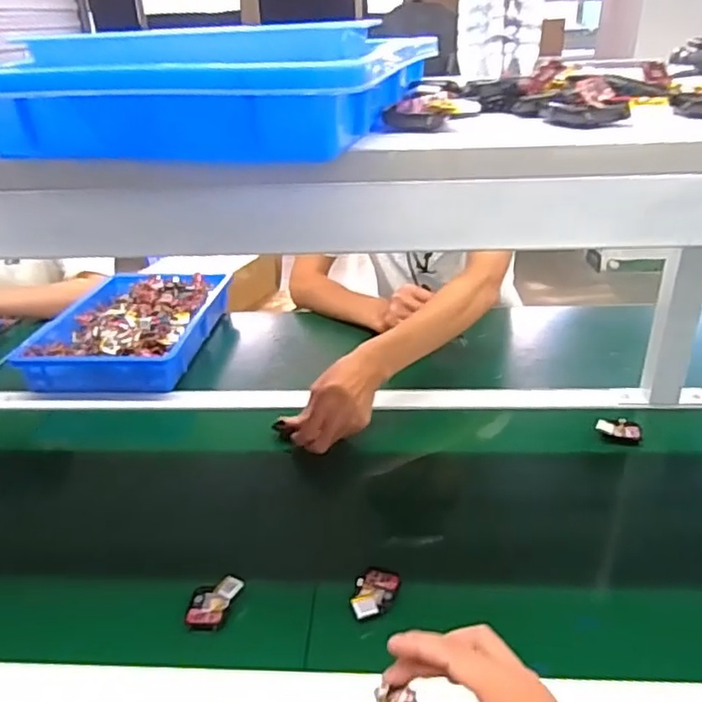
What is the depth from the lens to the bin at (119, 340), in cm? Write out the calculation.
Opposite edges: (10, 364), (230, 277)
Real size across the view ≈ 40.3 cm
Size in pixels = √((230 - 10)² + (364 - 277)²) = 237 px
Focal length ≈ 620 px
Distance from the camera = focal length · real size / size in pixels = 620 · 40.3 / 237 = 105.4 cm
